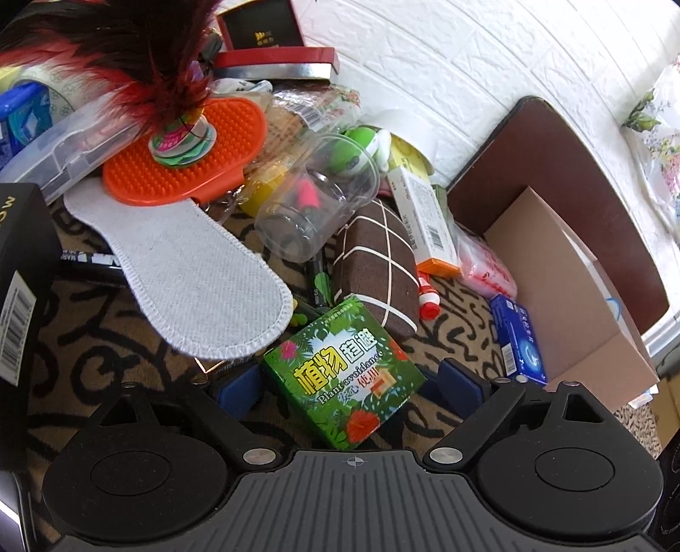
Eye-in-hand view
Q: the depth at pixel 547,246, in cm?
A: Around 36.2 cm.
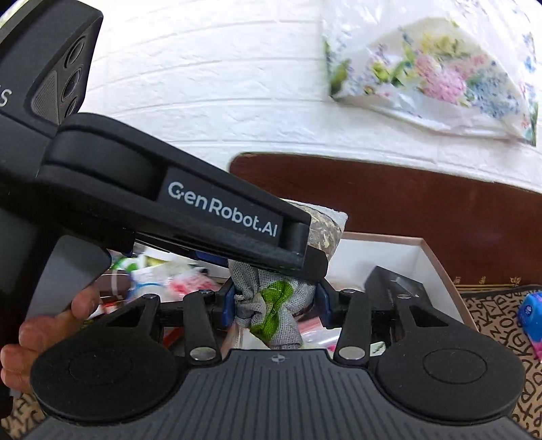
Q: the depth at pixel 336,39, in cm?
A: Around 30.4 cm.
